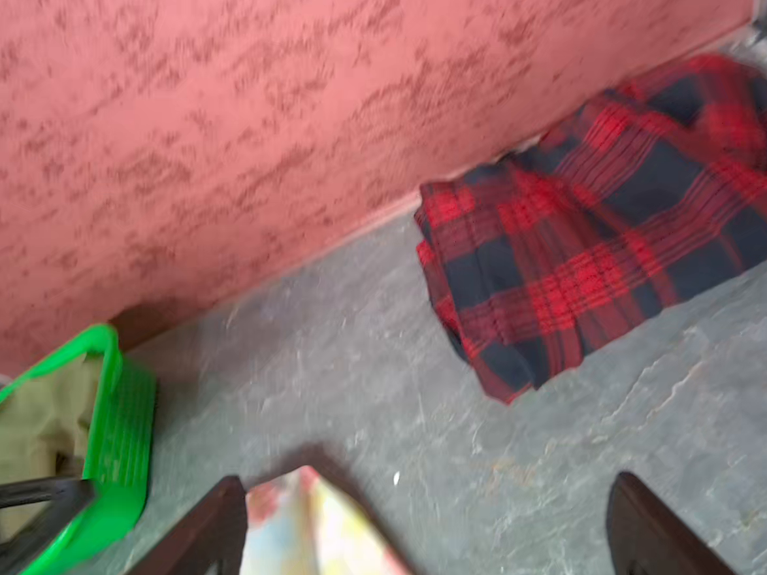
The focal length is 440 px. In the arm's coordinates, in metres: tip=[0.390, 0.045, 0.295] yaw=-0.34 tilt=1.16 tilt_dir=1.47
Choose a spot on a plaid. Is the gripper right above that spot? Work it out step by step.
Plaid: pixel (660, 191)
Where the gripper would land: (620, 561)
Error right in the picture ≈ 0.098 m
Error up in the picture ≈ 0.221 m
Picture right, in the arm's axes = (cos(yaw), sin(yaw)) = (cos(-0.34), sin(-0.34)) = (0.943, -0.333)
Picture up, in the arm's axes = (-sin(yaw), cos(yaw)) = (0.333, 0.943)
Move = error right × picture right + error up × picture up = 0.098 × (0.943, -0.333) + 0.221 × (0.333, 0.943) = (0.166, 0.176) m
Goal = tip + move = (0.390, 0.045) + (0.166, 0.176) = (0.556, 0.221) m
Length of the move = √(0.166² + 0.176²) = 0.242 m
Lined up (within 0.02 m)? 0.242 ≥ 0.02, so no
